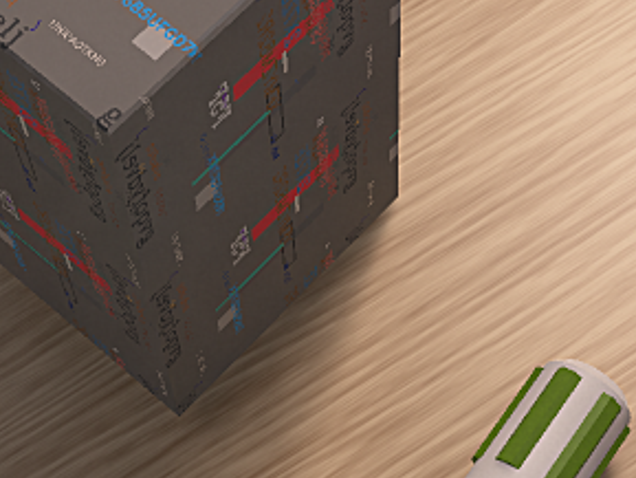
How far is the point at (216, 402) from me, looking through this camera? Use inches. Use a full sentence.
The estimated depth of the point at (216, 402) from the camera is 19.0 inches.
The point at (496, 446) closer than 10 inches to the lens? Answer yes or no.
No.
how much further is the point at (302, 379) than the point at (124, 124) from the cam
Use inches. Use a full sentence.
Along the optical axis, the point at (302, 379) lies beyond the point at (124, 124) by 4.8 inches.
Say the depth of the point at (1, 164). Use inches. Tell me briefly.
The scene depth at the point at (1, 164) is 16.9 inches.
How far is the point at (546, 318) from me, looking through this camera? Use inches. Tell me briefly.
The depth of the point at (546, 318) is 19.3 inches.
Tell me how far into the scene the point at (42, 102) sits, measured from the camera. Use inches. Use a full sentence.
The camera is separated from the point at (42, 102) by 14.7 inches.
